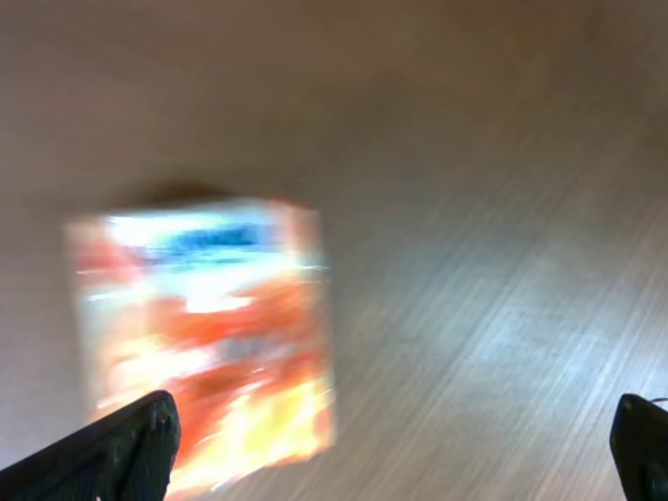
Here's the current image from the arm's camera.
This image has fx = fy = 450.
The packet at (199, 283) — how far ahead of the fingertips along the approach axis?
Approximately 4.4 cm.
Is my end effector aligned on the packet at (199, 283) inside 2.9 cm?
No.
